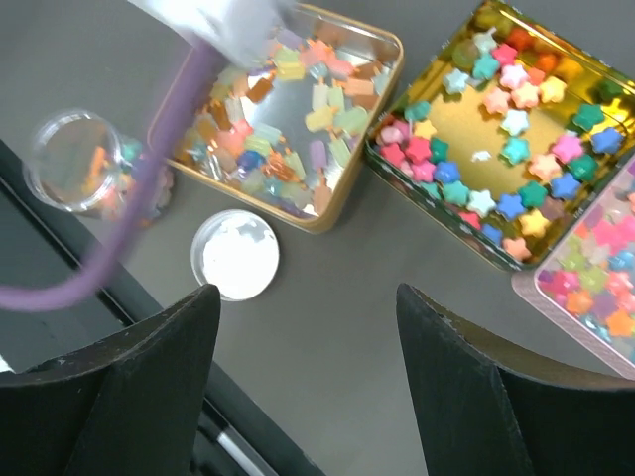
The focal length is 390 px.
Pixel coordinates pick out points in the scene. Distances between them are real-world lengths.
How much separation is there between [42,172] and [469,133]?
0.383 meters

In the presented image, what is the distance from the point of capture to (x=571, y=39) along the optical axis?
1.186 ft

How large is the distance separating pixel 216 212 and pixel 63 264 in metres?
0.177

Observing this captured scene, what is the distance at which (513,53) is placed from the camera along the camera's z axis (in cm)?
35.2

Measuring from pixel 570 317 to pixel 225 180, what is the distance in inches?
12.41

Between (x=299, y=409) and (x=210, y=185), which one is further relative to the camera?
(x=210, y=185)

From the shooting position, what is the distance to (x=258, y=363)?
0.364 meters

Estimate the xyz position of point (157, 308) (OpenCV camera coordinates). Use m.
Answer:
(-0.163, 0.069, 0.395)

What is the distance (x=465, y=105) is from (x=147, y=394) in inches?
14.31

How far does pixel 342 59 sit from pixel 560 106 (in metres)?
0.206

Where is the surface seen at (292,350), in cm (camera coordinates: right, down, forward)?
(-2.3, 10.2, 36.1)

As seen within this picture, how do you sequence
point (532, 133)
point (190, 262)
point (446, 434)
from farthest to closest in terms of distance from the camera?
point (190, 262), point (532, 133), point (446, 434)

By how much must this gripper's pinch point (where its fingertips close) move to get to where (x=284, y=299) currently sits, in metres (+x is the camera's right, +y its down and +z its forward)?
(-0.028, 0.036, 0.220)

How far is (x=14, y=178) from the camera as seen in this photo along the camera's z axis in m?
0.443

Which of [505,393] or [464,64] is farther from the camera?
[464,64]

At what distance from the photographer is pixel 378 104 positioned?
325 mm

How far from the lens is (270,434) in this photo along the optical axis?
0.359m

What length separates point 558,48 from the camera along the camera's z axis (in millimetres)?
324

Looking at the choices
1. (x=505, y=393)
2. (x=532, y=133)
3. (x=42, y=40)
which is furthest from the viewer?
(x=42, y=40)

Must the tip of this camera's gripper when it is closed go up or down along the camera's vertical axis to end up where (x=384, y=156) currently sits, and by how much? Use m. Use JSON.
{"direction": "up", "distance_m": 0.096}

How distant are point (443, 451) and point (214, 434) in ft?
1.043

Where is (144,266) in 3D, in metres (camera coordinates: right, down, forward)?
(-0.177, 0.026, 0.397)

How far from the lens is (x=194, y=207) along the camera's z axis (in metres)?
0.397

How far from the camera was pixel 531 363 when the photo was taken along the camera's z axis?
7.8cm

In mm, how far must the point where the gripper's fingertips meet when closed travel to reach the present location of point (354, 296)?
216

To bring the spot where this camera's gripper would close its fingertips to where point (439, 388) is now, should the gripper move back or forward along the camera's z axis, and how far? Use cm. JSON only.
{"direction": "back", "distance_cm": 4.9}

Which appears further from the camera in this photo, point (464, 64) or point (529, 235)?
point (464, 64)
